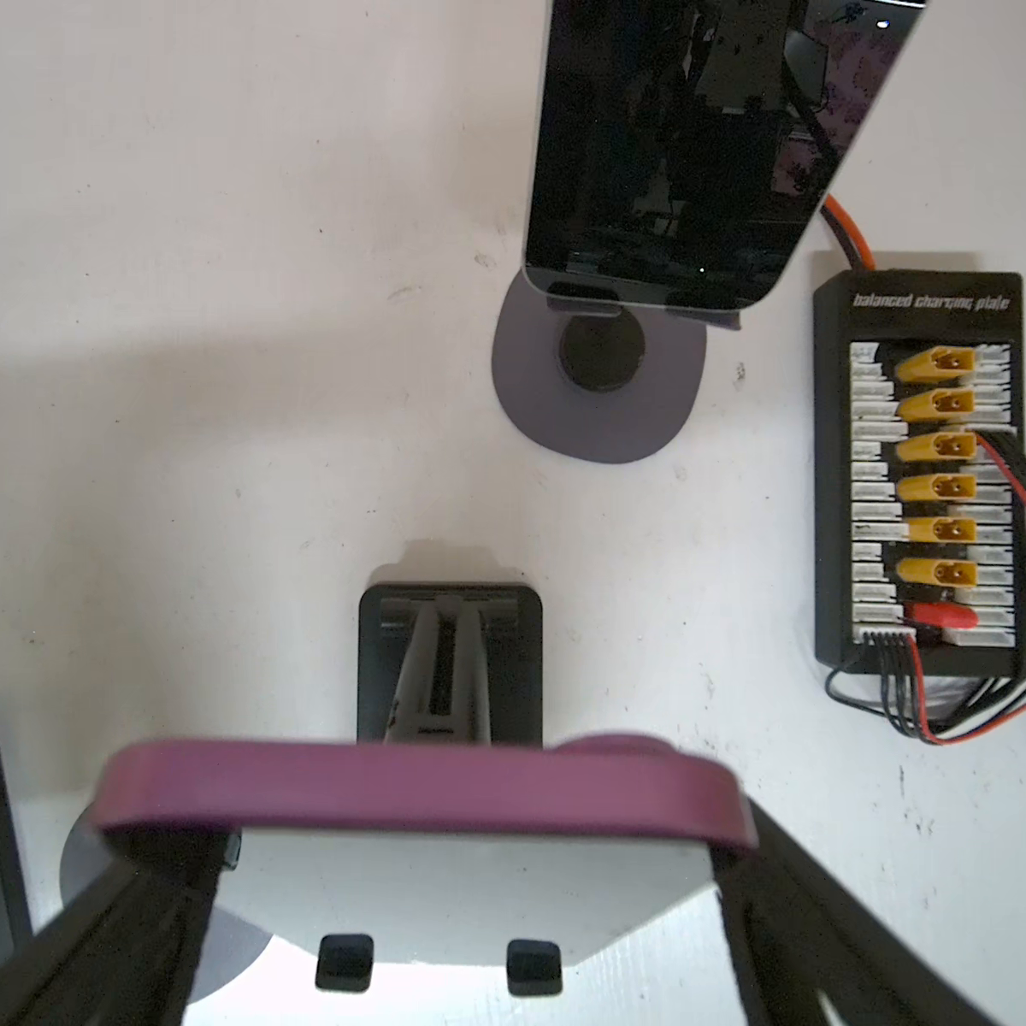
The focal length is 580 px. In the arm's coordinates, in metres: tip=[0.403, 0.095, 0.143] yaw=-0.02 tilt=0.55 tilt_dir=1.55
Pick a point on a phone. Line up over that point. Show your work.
Phone: at (427, 793)
Going straight down, the gripper lands at: (461, 665)
Gap right in the image ≈ -0.003 m
Gap up in the image ≈ 0.020 m, ignoring height (the point only appears below the landing spot because of the viewpoint)
Image right, in the arm's axes = (cos(yaw), sin(yaw)) = (cos(-0.02), sin(-0.02)) = (1.000, -0.020)
Image up, in the arm's axes = (-sin(yaw), cos(yaw)) = (0.020, 1.000)
Move = gap right * image right + gap up * image up = -0.003 * (1.000, -0.020) + 0.020 * (0.020, 1.000) = (-0.003, 0.020) m
Target = tip + move = (0.403, 0.095) + (-0.003, 0.020) = (0.400, 0.115) m
Distance to move = sqrt((-0.003)^2 + 0.020^2) = 0.02022 m
Lined up already (within 0.02 m)? 0.02022 >= 0.02, so no
